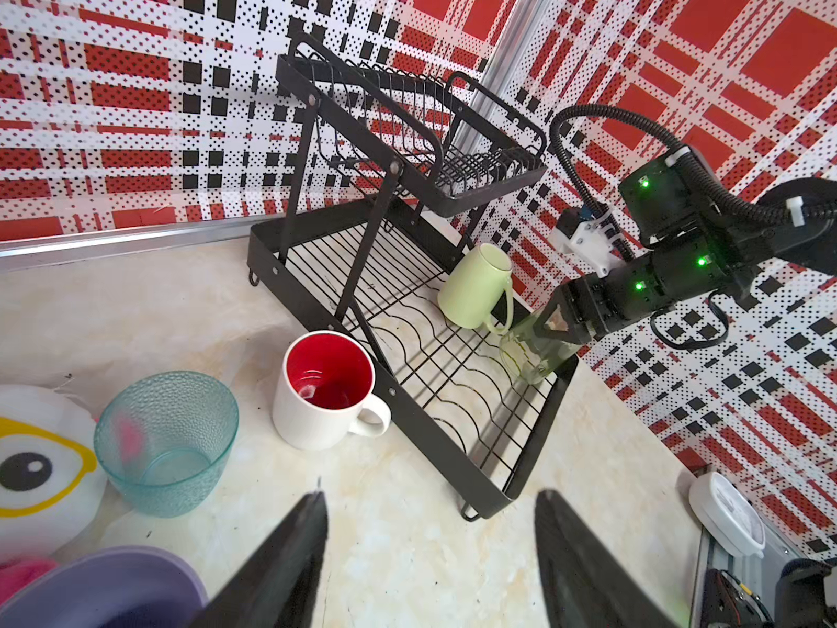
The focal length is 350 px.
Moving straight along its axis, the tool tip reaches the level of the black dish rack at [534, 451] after 22.7 centimeters.
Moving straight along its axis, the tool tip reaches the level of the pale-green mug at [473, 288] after 39.9 centimeters.
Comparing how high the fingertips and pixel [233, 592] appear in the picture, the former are higher.
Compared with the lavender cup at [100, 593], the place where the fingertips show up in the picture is higher.
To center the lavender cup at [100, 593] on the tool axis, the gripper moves 16.6 centimeters left and 11.1 centimeters down.
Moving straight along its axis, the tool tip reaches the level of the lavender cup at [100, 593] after 3.6 centimeters.
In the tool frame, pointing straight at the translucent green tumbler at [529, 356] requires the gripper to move down.
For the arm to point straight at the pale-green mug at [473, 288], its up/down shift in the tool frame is 11.2 centimeters down.
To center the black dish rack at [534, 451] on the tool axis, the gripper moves 12.1 centimeters right and 22.7 centimeters down.
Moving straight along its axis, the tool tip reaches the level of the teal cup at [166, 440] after 15.3 centimeters.
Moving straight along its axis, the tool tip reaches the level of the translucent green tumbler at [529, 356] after 36.7 centimeters.
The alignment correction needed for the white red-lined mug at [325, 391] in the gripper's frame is 11.4 centimeters left and 16.2 centimeters down.
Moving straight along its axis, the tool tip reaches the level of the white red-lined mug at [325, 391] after 24.7 centimeters.
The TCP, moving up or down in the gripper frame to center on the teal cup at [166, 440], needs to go 13.4 centimeters down.
